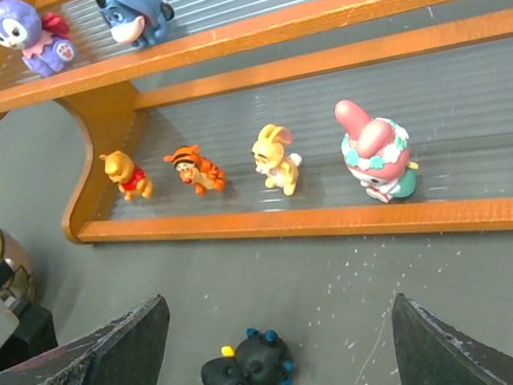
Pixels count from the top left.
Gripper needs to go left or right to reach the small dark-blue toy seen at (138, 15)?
Left.
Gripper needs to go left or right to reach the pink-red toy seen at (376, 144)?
Right.
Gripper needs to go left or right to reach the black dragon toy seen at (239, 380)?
Left.
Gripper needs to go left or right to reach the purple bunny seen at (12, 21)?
Left.
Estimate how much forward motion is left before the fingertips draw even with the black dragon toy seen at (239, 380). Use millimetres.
43 mm.
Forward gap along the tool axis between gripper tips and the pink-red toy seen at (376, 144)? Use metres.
0.145 m.
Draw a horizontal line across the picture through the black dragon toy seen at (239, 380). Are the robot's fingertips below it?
No.
